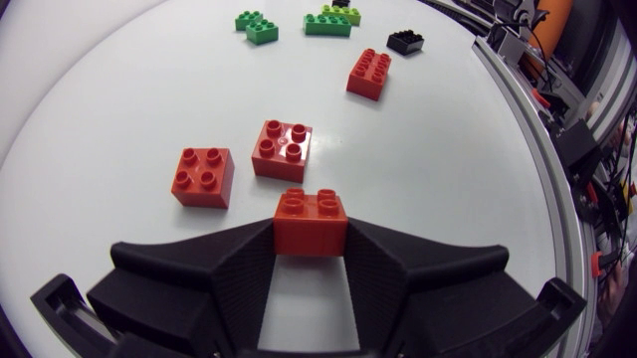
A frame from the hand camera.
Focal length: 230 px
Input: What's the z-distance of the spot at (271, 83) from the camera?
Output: 0.200 metres
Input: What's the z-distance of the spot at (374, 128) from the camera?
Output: 0.174 metres
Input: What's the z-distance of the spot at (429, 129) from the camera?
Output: 0.181 metres
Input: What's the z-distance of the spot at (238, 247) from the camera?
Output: 0.057 metres
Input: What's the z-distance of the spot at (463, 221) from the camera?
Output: 0.131 metres
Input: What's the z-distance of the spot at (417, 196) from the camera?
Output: 0.141 metres
